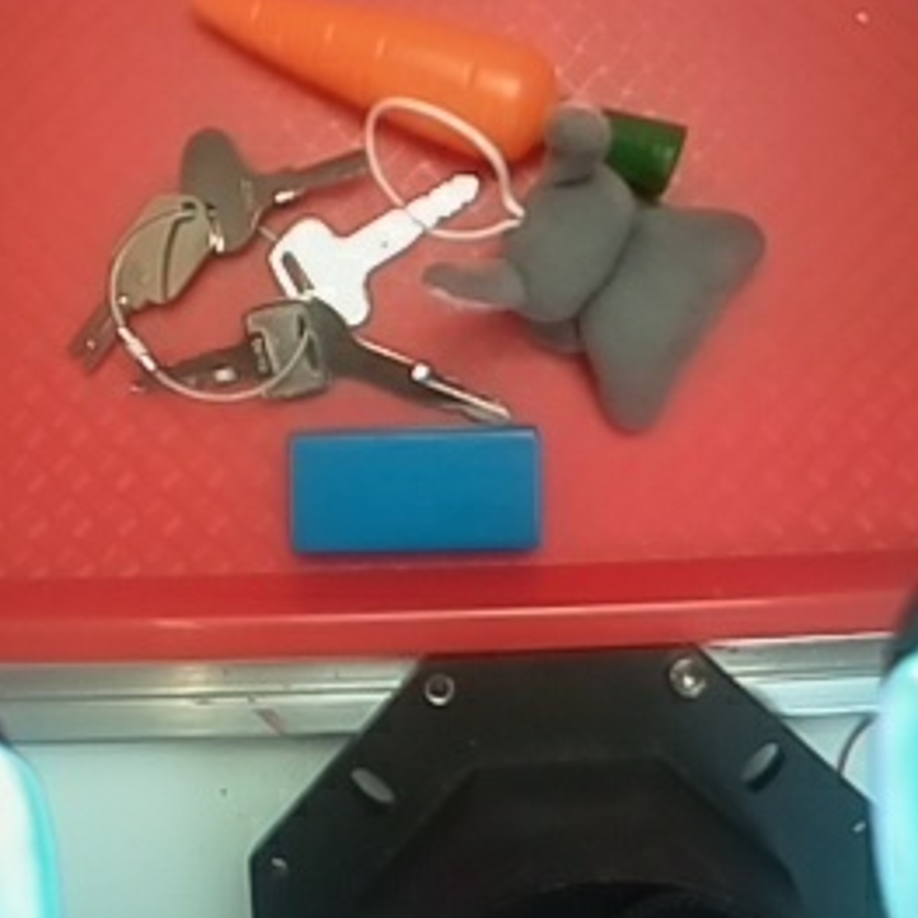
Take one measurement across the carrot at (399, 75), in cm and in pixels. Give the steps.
Actual size ≈ 9.9 cm
Endpoints: (201, 20), (550, 117)
Size in the image = √((550 - 201)² + (117 - 20)²) = 362 px
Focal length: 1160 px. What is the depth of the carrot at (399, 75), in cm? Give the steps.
Distance from the camera = focal length × actual size / size in the image = 1160 × 9.9 / 362 = 31.7 cm
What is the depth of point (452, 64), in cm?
30.4
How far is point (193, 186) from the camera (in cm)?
31.0
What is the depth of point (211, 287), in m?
0.311
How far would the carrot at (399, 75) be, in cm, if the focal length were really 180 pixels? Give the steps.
Distance from the camera = focal length × actual size / size in the image = 180 × 9.9 / 362 = 4.9 cm
